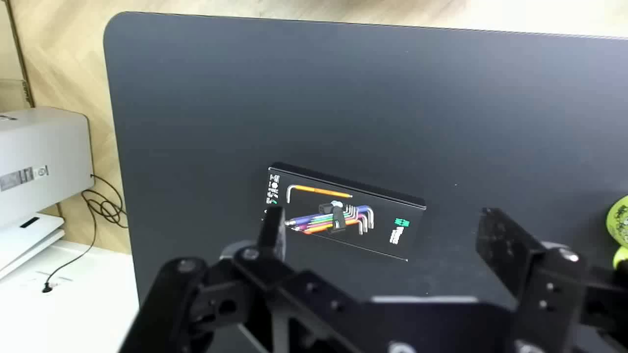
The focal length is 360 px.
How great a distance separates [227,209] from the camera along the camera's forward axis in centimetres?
64.3

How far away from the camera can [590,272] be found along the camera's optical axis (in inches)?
4.45

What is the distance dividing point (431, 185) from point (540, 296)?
0.477 metres

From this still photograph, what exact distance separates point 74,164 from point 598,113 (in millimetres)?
1690

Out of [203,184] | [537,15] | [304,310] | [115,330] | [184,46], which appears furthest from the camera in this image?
[115,330]

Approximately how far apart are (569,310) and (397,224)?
469 millimetres

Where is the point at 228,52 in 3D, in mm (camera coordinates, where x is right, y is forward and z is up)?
(-132, 546, 191)

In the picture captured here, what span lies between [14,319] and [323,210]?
1459 mm

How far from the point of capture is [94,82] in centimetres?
143.7

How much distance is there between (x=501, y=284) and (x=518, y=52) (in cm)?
35.6

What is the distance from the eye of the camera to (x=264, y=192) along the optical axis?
0.617m

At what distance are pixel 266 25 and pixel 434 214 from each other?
15.04 inches

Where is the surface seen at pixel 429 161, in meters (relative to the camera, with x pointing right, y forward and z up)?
(0.169, 0.538, 0.026)

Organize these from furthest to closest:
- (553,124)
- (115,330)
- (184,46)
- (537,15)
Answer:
(115,330)
(537,15)
(184,46)
(553,124)

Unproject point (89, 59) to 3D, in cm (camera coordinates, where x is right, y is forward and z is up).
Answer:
(-88.6, 140.9, 46.5)

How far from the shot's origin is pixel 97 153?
154.5cm

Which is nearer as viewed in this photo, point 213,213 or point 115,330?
point 213,213

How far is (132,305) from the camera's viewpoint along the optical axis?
1443mm

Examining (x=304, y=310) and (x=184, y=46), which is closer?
(x=304, y=310)

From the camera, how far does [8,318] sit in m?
1.348

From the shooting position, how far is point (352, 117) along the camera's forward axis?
21.27 inches

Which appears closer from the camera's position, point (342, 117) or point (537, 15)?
point (342, 117)

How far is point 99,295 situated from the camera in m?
1.474
